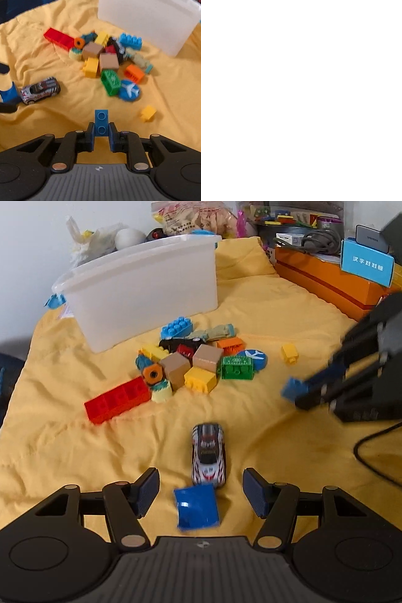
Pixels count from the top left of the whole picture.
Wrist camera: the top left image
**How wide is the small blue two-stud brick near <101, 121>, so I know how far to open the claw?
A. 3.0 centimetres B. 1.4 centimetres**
B

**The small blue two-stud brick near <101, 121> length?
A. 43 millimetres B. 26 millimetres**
B

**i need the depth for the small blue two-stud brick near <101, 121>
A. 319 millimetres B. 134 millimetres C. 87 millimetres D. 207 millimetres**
B

